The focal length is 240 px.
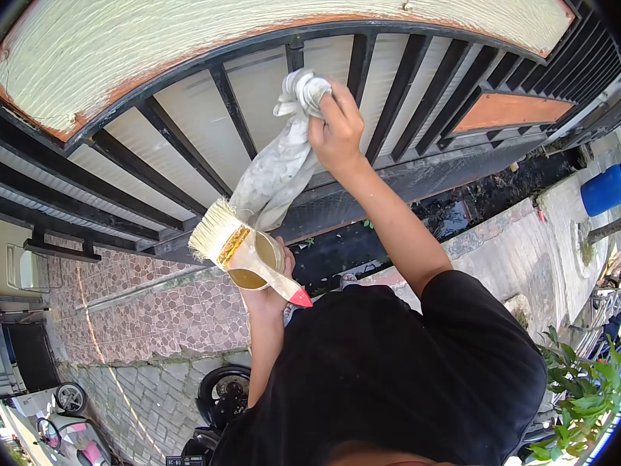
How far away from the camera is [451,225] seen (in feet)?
6.032

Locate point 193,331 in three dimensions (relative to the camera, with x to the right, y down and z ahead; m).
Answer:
(-0.786, 0.669, 1.375)

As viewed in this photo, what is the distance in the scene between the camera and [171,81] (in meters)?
0.195

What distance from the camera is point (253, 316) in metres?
0.404

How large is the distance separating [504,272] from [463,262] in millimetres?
445

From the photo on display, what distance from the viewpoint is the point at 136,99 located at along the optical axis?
0.190 metres

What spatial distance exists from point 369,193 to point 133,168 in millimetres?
393

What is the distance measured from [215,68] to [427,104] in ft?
1.445

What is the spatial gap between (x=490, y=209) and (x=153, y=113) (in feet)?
8.120

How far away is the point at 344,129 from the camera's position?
0.277 m

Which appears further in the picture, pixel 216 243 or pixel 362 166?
pixel 362 166

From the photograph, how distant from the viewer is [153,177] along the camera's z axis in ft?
1.246

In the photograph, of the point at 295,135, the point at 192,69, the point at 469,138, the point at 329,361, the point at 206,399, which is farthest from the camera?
the point at 206,399

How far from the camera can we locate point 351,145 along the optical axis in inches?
11.88

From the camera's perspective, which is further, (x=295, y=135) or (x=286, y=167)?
(x=286, y=167)

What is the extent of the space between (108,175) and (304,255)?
1.573 metres

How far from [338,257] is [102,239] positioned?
155.0cm

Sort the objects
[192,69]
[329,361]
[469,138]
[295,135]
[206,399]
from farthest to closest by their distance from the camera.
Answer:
[206,399]
[469,138]
[295,135]
[329,361]
[192,69]

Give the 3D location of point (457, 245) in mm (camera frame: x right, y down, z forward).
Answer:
(1064, 88, 1490)

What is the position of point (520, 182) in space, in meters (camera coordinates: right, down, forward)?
(2.372, -0.571, 1.858)

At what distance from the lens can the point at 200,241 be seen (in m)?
0.304

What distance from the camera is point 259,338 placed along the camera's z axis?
15.78 inches
